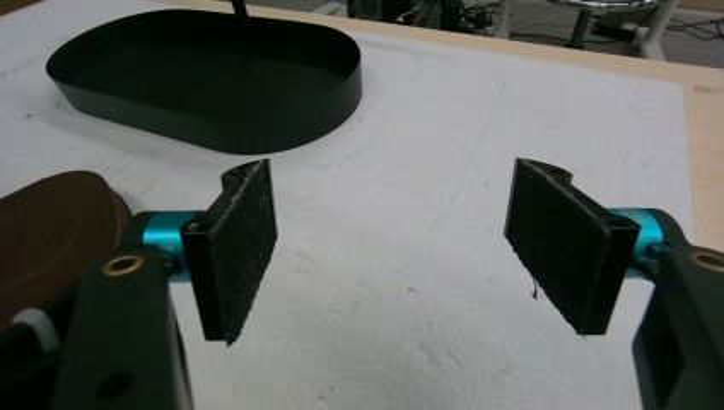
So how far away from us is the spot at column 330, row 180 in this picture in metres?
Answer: Approx. 0.241 m
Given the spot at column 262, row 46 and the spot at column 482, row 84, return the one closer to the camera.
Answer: The spot at column 482, row 84
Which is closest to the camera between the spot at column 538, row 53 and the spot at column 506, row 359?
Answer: The spot at column 506, row 359
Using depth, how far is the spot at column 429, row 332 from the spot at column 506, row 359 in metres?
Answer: Approx. 0.034 m
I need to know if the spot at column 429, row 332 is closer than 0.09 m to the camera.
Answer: No
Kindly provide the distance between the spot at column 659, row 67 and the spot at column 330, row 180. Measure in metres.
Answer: Approx. 0.309 m
